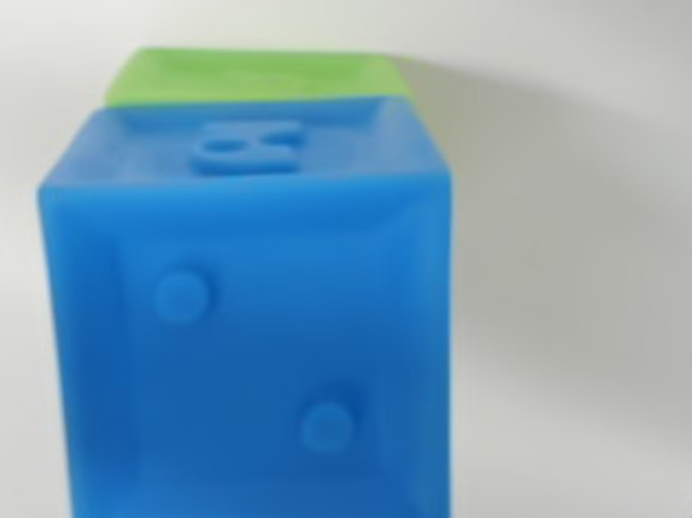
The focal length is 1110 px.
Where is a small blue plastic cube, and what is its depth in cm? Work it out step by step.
Pixel: (247, 252)
Endpoints: (57, 326), (449, 316)
Size in the image = √((449 − 57)² + (326 − 316)²) = 392 px
True size ≈ 5.2 cm
Distance = focal length × true size ÷ size in the image = 1110 × 5.2 ÷ 392 = 14.7 cm
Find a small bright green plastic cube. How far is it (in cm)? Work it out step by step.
Pixel: (159, 76)
Endpoints: (117, 77), (399, 77)
Size in the image = 399 − 117 = 282 px
True size ≈ 5.8 cm
Distance = focal length × true size ÷ size in the image = 1110 × 5.8 ÷ 282 = 22.8 cm
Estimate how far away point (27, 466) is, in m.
0.271
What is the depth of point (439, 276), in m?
0.147
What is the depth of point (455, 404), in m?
0.265
